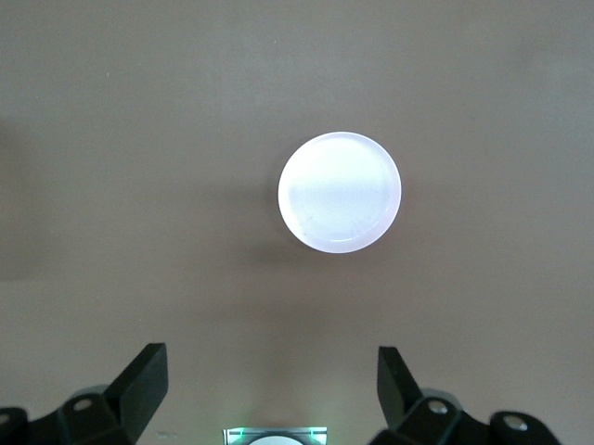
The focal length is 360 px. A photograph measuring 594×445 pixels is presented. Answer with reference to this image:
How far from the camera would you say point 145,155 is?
53.7cm

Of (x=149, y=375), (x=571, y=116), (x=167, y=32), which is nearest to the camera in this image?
(x=149, y=375)

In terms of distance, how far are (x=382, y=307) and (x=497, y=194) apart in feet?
0.845

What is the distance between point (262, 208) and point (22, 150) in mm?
367

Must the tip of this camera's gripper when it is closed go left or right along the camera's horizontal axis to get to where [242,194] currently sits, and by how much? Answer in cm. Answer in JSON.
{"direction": "left", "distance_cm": 7.6}

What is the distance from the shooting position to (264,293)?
1.961 ft

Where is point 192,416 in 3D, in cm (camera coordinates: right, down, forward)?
(-19.7, 35.7, 65.9)

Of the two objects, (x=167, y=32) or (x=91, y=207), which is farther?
(x=91, y=207)

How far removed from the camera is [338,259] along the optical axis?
58.4cm

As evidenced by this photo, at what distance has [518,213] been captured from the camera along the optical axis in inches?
22.45

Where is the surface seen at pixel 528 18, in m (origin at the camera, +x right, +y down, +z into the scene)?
(0.321, -0.289, 0.499)

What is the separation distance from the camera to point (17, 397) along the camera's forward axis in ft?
2.105

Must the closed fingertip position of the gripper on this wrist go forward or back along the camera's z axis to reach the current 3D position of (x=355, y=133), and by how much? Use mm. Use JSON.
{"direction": "forward", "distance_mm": 354}

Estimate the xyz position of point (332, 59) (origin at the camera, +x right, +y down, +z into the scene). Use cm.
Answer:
(4.7, -23.3, 50.8)

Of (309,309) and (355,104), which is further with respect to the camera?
(309,309)

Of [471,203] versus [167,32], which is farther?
[471,203]

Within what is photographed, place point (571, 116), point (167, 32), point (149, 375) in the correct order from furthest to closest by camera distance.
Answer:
point (571, 116) → point (167, 32) → point (149, 375)

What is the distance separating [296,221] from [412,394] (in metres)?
0.450

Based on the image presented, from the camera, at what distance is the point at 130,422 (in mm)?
117

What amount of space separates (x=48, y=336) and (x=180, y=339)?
0.226 metres

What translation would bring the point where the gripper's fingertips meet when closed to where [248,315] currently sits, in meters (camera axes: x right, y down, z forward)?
(-0.076, 0.096, 0.444)

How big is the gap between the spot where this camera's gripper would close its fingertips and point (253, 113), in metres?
0.427

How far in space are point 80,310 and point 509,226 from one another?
721 mm

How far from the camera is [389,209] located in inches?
21.73

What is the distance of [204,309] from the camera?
1.979ft

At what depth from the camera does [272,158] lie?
1.776 feet

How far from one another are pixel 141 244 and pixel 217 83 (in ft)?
0.906
